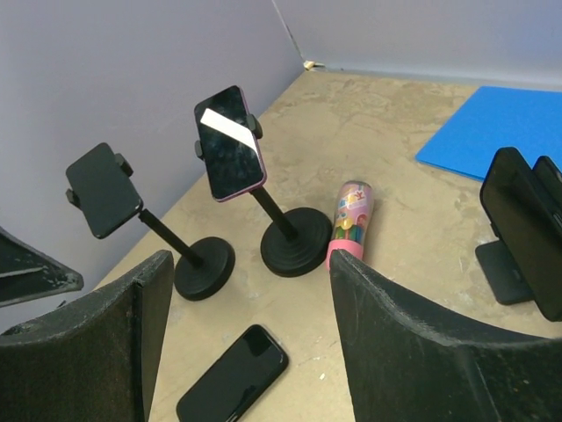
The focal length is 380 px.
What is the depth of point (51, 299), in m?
0.743
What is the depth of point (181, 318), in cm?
58.1
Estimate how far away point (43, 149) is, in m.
0.638
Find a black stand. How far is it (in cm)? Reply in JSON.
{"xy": [102, 195], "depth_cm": 47.4}
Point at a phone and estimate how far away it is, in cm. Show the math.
Location: (231, 156)
Edge pixels: (201, 151), (254, 136)
Apparent size = sqrt((254 - 201)^2 + (151 - 136)^2) = 55 px
Actual size: about 7.0 cm
Depth = focal length * actual size / apparent size = 380 * 7.0 / 55 = 48.4 cm
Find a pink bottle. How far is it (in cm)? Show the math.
Location: (356, 192)
Edge pixels: (334, 223), (366, 229)
Apparent size = sqrt((366 - 334)^2 + (229 - 223)^2) = 33 px
Actual size: about 3.9 cm
Depth = focal length * actual size / apparent size = 380 * 3.9 / 33 = 44.9 cm
